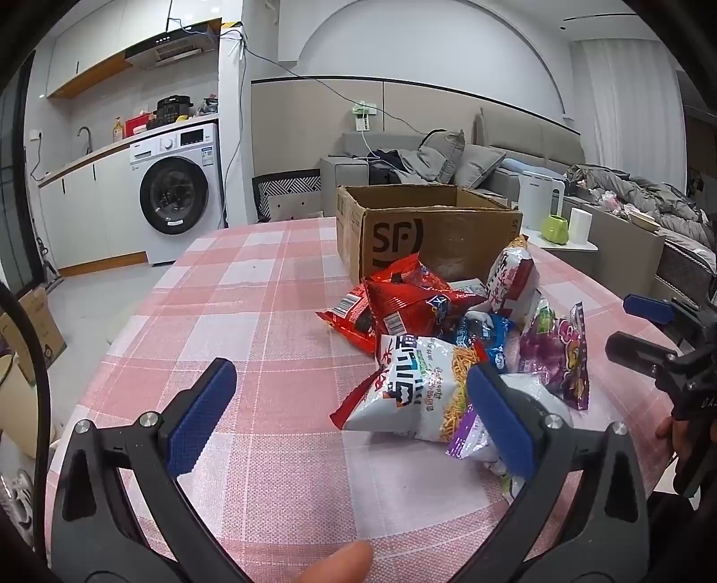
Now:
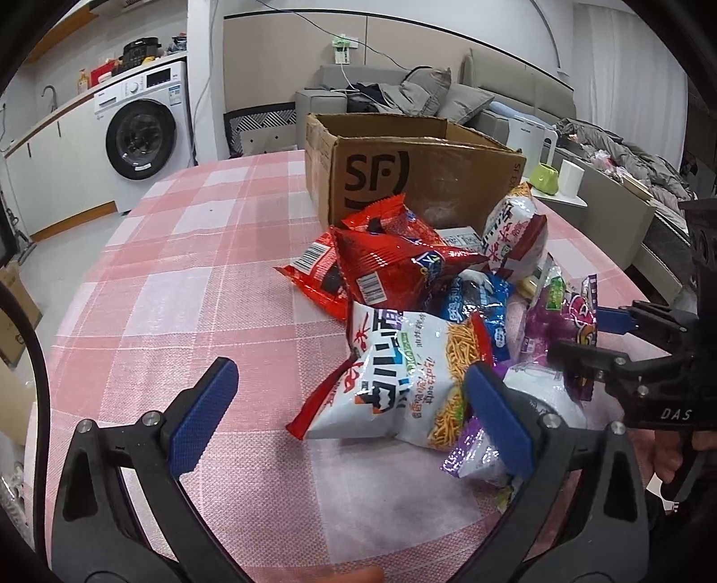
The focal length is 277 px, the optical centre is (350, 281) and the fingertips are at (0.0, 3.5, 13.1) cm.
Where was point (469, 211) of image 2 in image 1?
[475, 265]
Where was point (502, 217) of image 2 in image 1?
[500, 266]
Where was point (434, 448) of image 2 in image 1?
[446, 441]
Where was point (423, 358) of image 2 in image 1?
[433, 366]
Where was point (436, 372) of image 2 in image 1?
[443, 376]
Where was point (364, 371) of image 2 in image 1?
[389, 375]
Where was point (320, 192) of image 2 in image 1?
[352, 254]
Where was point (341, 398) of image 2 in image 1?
[372, 395]
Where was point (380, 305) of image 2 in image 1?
[401, 334]
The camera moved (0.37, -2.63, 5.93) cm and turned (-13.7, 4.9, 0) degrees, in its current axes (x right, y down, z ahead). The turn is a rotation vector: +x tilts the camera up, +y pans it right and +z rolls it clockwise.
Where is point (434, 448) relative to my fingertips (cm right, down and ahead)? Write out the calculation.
Match in image 1: (446, 441)
Lens distortion: large, but it has little effect on this depth
Without the rotation = (446, 441) rotated by (13.7, -4.9, 0) degrees = (412, 359)
Shift in y = 359 - 448 = -89 px
Pixels from centre = 359 - 281 = 78 px
Depth = (focal length * move down - pixels from centre * move ahead) / shift = (277 * (-2.63) - 78 * 5.93) / (-89) = (-728.51 - 462.54) / (-89) = -1191.05 / (-89) = 13.4 cm
Right of the camera ≈ 4.9 cm
Down from the camera ≈ 9.7 cm
Offset = (right, down, depth) - fingertips = (4.9, 9.7, 13.4) - (0.0, 3.5, 13.1) = (4.9, 6.2, 0.3) cm
Would the fingertips close on that exact spot? no
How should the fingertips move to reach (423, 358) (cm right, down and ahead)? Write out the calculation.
Match in image 1: (433, 366)
Lens distortion: small
Without the rotation = (433, 366) rotated by (13.7, -4.9, 0) degrees = (405, 296)
Shift in y = 296 - 358 = -62 px
Pixels from centre = 296 - 281 = 15 px
Depth = (focal length * move down - pixels from centre * move ahead) / shift = (277 * (-2.63) - 15 * 5.93) / (-62) = (-728.51 - 88.95) / (-62) = -817.46 / (-62) = 13.2 cm
Right of the camera ≈ 3.6 cm
Down from the camera ≈ 3.8 cm
Offset = (right, down, depth) - fingertips = (3.6, 3.8, 13.2) - (0.0, 3.5, 13.1) = (3.6, 0.3, 0.1) cm
Would the fingertips close on that exact spot? maybe
